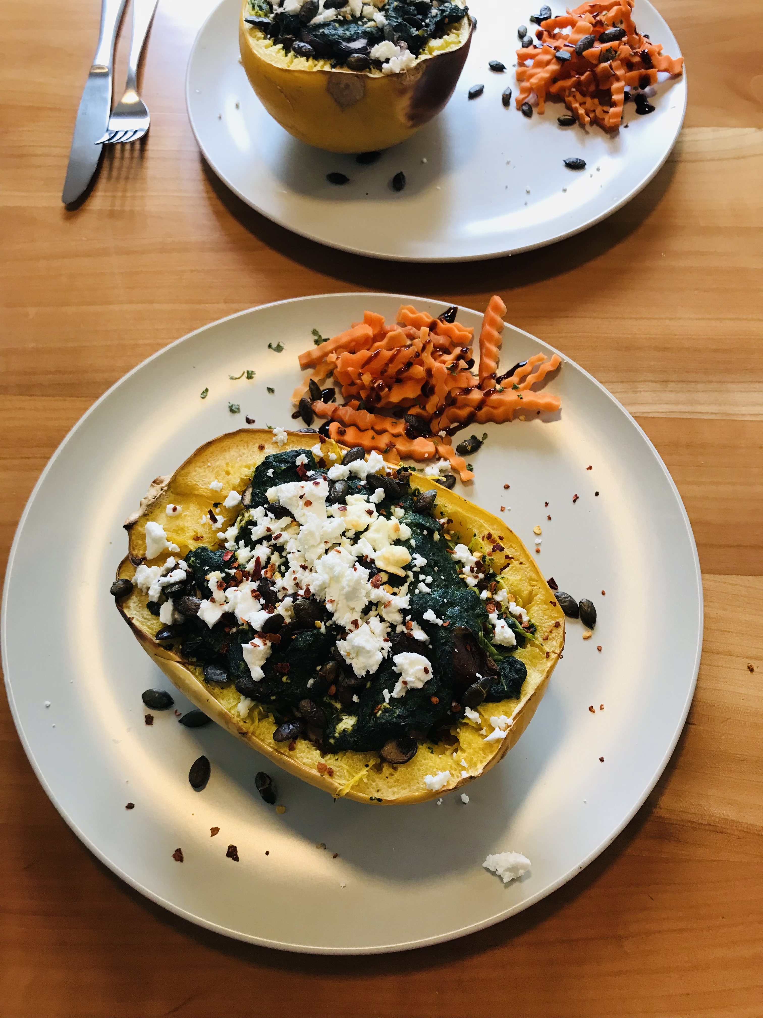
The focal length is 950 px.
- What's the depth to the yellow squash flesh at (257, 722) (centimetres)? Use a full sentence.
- The yellow squash flesh at (257, 722) appears at a camera distance of 34.0 cm.
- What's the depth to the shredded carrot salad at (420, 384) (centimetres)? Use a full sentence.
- The shredded carrot salad at (420, 384) appears at a camera distance of 42.6 cm.
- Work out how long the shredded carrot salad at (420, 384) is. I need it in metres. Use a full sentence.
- The physical length of the shredded carrot salad at (420, 384) comes to roughly 0.117 m.
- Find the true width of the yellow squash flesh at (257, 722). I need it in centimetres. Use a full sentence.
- From the image, the width of the yellow squash flesh at (257, 722) is estimated at 11.9 cm.
